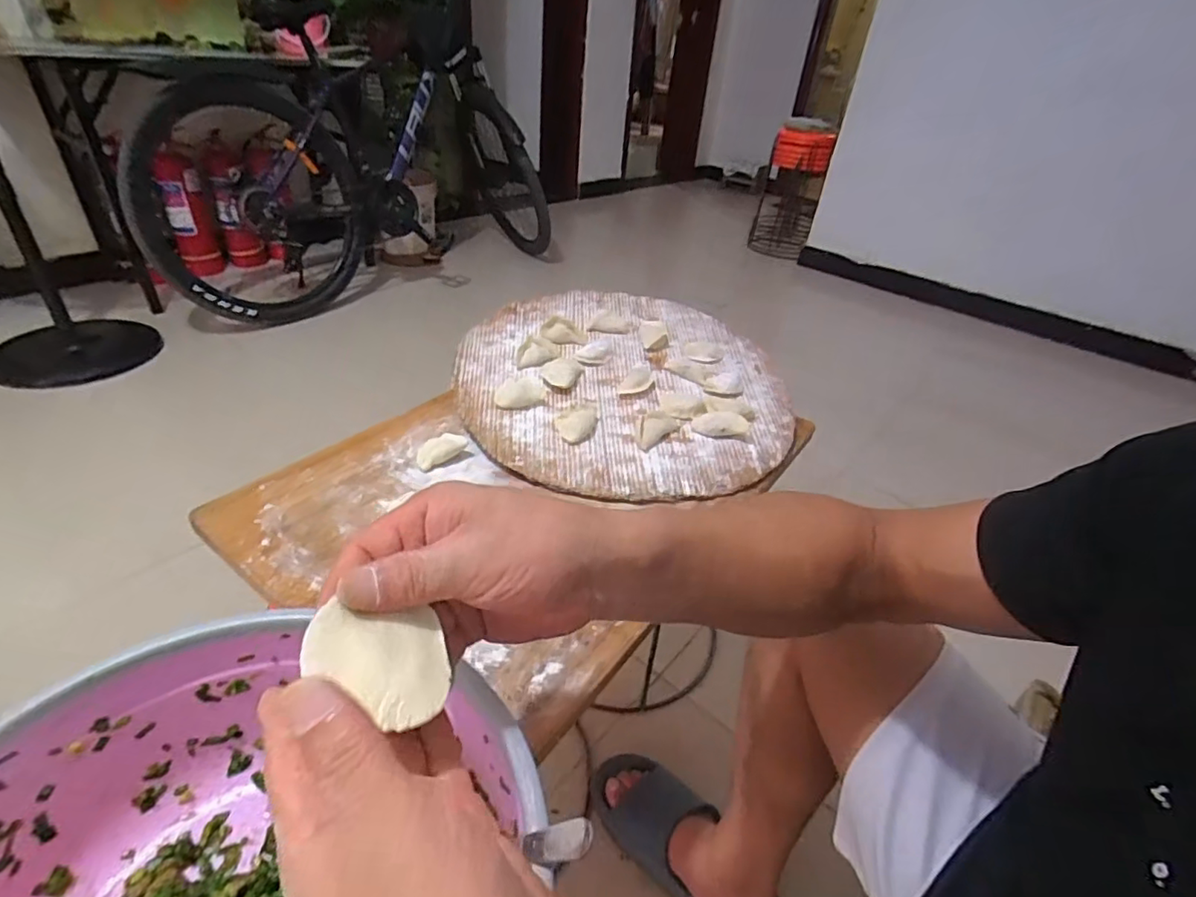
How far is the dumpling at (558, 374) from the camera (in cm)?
70.7
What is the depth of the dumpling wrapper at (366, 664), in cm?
23.7
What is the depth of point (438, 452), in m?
0.611
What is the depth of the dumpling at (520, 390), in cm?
67.7
